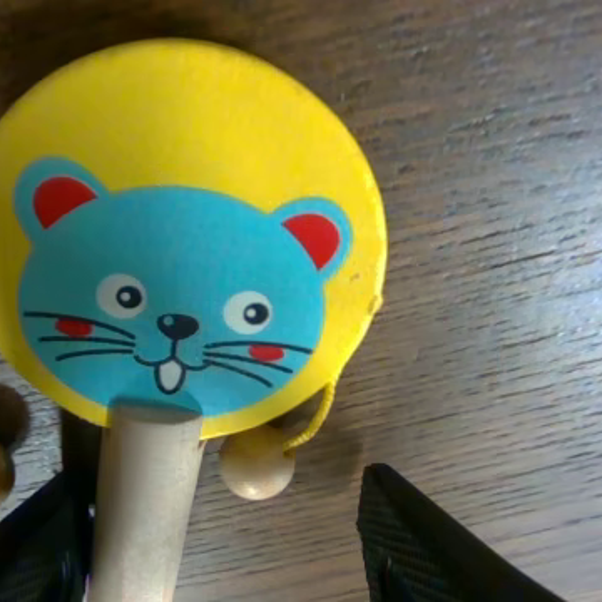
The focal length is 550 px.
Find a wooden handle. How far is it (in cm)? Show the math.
Position in the image: (153, 445)
Endpoints: (97, 501), (190, 511)
Apparent span = sqrt((190 - 97)^2 + (511 - 501)^2) = 94 px
Actual span ≈ 1.3 cm
Depth = focal length * actual span / apparent span = 550 * 1.3 / 94 = 7.6 cm
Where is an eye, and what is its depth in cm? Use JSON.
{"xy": [249, 310], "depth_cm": 6.5}
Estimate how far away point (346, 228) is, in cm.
6.1
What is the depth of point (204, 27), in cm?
6.1
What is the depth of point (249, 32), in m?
0.06
